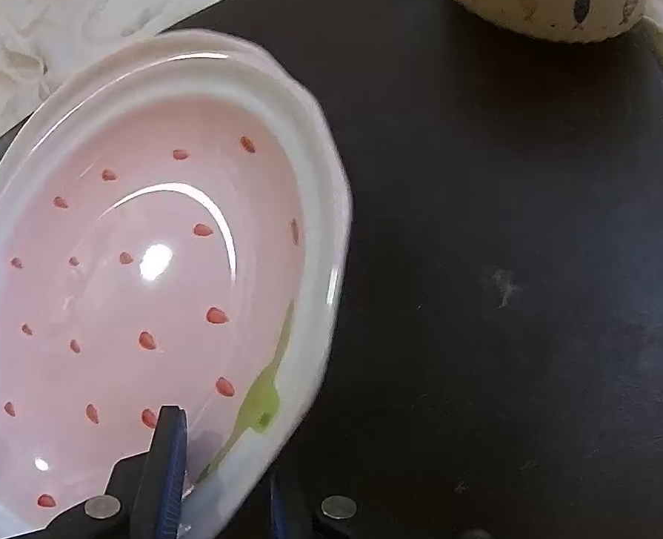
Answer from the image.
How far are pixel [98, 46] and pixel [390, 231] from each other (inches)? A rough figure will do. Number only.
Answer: 10
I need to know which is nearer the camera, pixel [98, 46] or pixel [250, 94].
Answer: pixel [250, 94]
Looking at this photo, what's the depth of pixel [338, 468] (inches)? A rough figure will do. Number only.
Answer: 6
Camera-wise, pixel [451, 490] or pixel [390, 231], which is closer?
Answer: pixel [451, 490]
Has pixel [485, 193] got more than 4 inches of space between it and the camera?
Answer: yes
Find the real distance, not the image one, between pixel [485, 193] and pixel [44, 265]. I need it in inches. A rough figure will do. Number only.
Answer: 7
